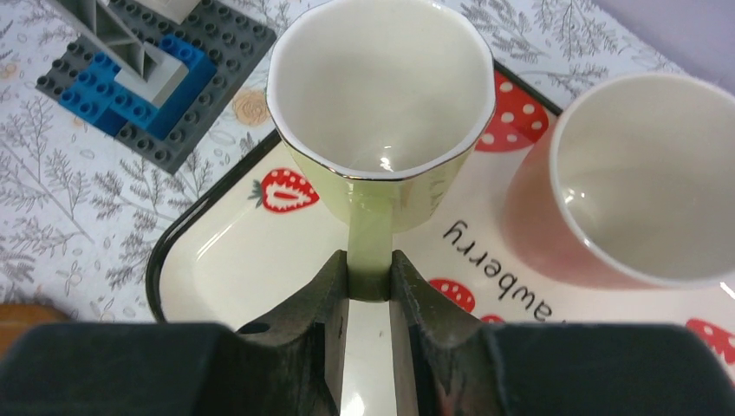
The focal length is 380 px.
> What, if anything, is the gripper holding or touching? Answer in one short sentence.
The gripper is holding a pale green cup by its handle.
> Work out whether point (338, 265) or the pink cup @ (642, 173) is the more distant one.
The pink cup @ (642, 173).
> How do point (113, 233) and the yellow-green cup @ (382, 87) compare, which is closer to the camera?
The yellow-green cup @ (382, 87).
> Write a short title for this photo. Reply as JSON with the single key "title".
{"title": "Two Cups and a Strawberry Tray"}
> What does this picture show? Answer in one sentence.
A gripper holds a pale green cup over a strawberry-patterned tray beside a pink cup, with toy building bricks on a gray baseplate on the leaf-patterned surface nearby.
